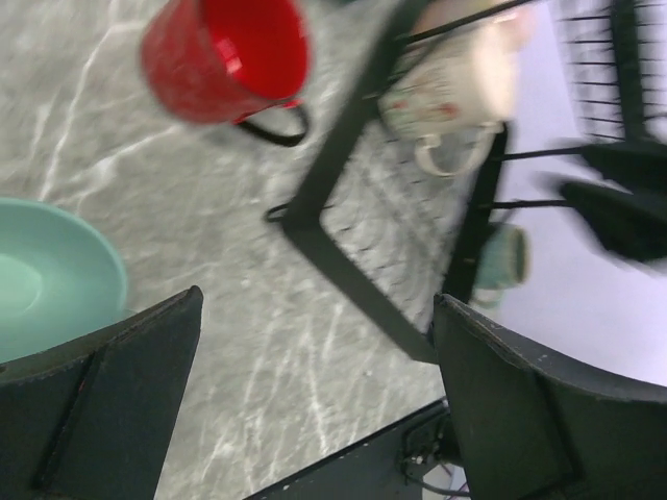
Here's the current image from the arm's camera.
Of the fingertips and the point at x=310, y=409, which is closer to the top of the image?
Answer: The fingertips.
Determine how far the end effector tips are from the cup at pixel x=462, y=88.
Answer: 32.8 cm.
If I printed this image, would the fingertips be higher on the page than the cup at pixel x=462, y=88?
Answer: No.
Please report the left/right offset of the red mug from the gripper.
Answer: 5.9 cm left.
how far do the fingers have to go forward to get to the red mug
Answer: 14.8 cm.
